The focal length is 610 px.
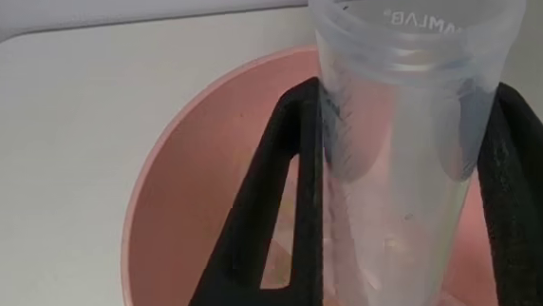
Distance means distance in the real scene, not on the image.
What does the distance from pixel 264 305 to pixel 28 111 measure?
0.27 m

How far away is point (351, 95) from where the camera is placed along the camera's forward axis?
104 millimetres

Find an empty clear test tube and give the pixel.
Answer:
(402, 162)

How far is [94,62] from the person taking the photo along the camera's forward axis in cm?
32.6

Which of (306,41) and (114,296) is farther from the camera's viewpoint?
(306,41)

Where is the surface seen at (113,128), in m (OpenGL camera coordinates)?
(-0.077, 0.012, -0.314)

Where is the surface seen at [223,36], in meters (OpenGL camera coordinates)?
(-0.024, 0.061, -0.325)

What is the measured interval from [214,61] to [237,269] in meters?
0.24

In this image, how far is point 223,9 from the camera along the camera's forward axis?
0.32 metres

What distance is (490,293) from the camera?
22.8 centimetres

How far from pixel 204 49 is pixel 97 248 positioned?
11.1 centimetres

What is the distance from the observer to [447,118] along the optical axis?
101 millimetres

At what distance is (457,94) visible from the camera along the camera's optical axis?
97 mm

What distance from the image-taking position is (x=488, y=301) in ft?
0.74

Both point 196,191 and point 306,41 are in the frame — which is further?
point 306,41

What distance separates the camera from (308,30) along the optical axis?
0.32m
